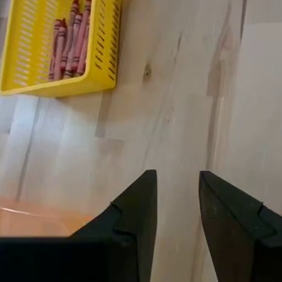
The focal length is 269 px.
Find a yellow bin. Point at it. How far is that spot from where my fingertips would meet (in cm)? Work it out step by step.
Where the fingertips would meet: pixel (179, 182), depth ≈ 11.0 cm
Yellow bin: pixel (104, 45), depth ≈ 24.6 cm
Ahead = object depth - fingertip depth = 24.6 - 11.0 = 13.6 cm
Right of the fingertips ≈ -5.6 cm
Down from the fingertips ≈ -10.1 cm
Distance = √(ahead² + right² + down²) = √(13.6² + (-5.6)² + (-10.1)²) = 17.8 cm
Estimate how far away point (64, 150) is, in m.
0.29
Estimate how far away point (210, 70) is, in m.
0.23
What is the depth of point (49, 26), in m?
0.31
